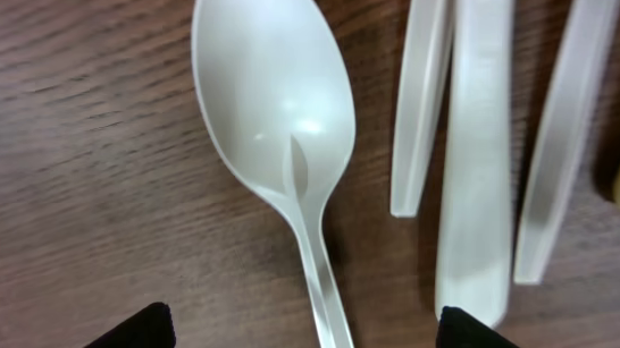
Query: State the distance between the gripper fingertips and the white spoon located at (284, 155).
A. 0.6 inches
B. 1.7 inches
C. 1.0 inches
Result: B
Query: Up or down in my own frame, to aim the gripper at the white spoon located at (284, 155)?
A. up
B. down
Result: A
